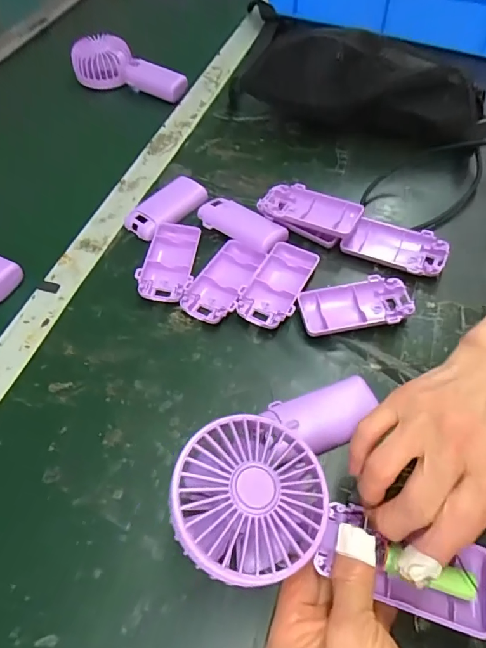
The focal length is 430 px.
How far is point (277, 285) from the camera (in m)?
0.389
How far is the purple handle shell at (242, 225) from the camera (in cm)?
43.8
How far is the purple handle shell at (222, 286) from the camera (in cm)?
40.1
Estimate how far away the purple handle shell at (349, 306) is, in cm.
38.0
